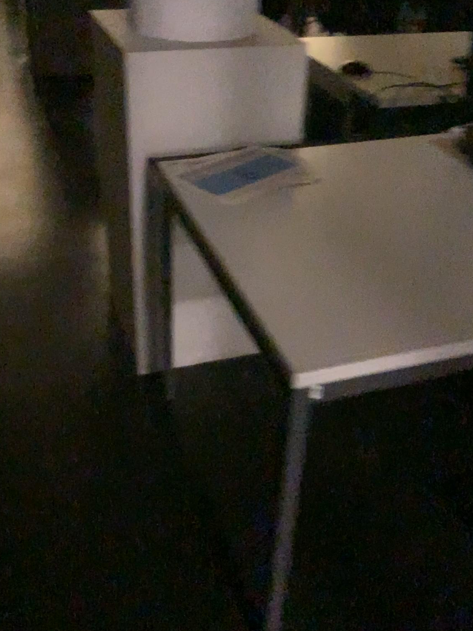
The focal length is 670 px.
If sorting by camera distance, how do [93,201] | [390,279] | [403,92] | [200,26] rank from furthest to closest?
[93,201]
[403,92]
[200,26]
[390,279]

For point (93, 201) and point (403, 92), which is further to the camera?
point (93, 201)

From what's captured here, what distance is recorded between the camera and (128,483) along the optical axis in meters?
1.71

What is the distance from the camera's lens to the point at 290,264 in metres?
1.20

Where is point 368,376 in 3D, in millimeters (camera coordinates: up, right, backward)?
(-92, 199, -1018)

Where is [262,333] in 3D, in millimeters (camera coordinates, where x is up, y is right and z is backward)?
(-27, 40, -1027)

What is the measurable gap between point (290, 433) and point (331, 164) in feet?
2.54

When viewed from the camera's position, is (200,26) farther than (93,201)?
No

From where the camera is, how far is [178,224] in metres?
1.38

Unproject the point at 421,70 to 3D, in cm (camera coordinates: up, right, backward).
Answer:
(85, 64, -228)

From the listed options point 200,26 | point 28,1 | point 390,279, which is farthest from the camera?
point 28,1

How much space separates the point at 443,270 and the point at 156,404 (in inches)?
40.5

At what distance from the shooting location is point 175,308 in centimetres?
196

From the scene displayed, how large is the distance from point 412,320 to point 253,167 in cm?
65

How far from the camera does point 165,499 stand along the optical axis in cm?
168

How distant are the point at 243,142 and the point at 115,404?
828 millimetres

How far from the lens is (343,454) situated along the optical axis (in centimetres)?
183

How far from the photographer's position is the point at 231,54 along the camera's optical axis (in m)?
1.61

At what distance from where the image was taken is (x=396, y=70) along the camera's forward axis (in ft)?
7.52

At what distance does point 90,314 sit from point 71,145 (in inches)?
60.0

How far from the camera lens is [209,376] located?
2.06 m

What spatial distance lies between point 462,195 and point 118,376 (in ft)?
3.68

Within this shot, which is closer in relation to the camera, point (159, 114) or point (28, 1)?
point (159, 114)
